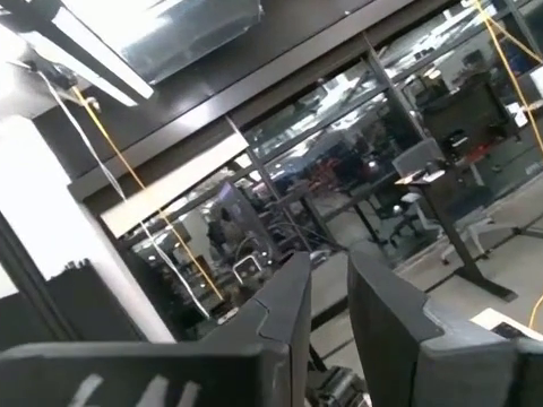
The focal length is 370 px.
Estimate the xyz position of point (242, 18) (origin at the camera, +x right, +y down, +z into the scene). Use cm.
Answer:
(-24.0, -156.8, 312.7)

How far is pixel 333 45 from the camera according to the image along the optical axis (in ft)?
11.693

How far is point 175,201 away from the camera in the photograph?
3732mm

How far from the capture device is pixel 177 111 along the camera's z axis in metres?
3.543

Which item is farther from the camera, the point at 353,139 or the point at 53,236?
the point at 353,139

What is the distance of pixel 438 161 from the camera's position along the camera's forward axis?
2.422 meters

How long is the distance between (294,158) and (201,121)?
3.266ft

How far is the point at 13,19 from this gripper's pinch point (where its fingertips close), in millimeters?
1633

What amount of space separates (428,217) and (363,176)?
0.840m

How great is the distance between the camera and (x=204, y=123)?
356.0cm

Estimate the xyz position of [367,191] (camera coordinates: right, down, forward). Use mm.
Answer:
(1024, -127, 3862)

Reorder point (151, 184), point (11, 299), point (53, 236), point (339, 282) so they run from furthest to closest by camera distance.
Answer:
point (151, 184)
point (53, 236)
point (11, 299)
point (339, 282)

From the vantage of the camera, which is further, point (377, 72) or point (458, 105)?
point (377, 72)

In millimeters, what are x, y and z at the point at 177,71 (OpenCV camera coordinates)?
(-869, -1223, 3471)

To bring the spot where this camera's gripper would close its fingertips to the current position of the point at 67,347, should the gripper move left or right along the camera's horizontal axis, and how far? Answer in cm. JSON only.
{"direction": "left", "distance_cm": 3.8}

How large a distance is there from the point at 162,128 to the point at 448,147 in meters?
2.525

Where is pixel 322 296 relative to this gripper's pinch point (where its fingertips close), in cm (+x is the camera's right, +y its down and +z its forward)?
(15.8, 29.8, 113.3)

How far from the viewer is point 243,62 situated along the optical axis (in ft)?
11.610

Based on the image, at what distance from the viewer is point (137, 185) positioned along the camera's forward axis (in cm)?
364.3

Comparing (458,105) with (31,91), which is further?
(31,91)

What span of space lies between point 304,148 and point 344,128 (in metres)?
0.468

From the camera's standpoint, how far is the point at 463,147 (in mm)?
2151

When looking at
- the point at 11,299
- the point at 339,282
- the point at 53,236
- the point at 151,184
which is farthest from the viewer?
the point at 151,184

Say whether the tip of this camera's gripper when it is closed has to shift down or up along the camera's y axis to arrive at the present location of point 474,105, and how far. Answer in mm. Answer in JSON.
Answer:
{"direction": "up", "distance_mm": 627}

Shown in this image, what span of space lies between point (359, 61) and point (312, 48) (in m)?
0.540

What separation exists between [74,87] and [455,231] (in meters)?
3.217

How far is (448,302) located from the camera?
2.691 m
